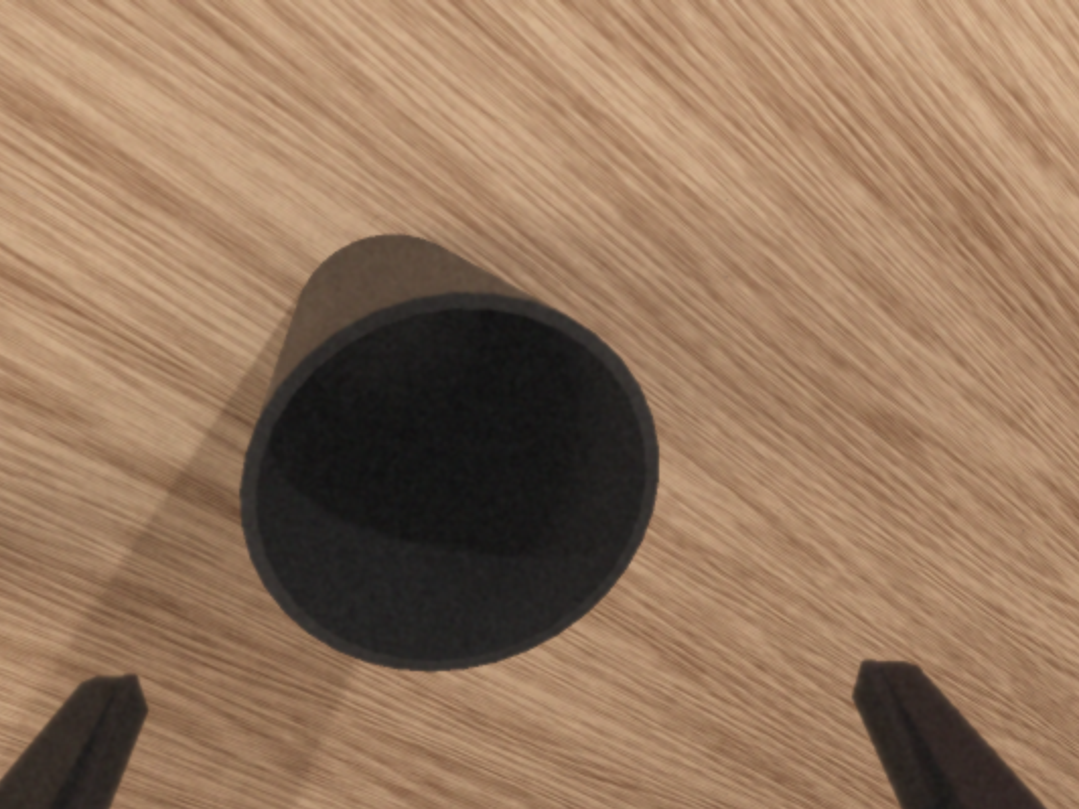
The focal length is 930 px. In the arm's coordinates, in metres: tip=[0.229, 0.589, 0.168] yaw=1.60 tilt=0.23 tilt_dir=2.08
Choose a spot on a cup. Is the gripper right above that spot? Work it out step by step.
Cup: pixel (443, 463)
Going straight down, the gripper lands at: (370, 310)
Error right in the image ≈ 0.015 m
Error up in the image ≈ -0.037 m
Image right, in the arm's axes = (cos(yaw), sin(yaw)) = (cos(1.60), sin(1.60)) = (-0.029, 1.000)
Image up, in the arm's axes = (-sin(yaw), cos(yaw)) = (-1.000, -0.029)
Move = error right × image right + error up × image up = 0.015 × (-0.029, 1.000) + (-0.037) × (-1.000, -0.029) = (0.037, 0.016) m
Target = tip + move = (0.229, 0.589) + (0.037, 0.016) = (0.266, 0.605) m
Distance to move = √(0.037² + 0.016²) = 0.040 m
Lined up (within 0.02 m)? 0.040 ≥ 0.02, so no
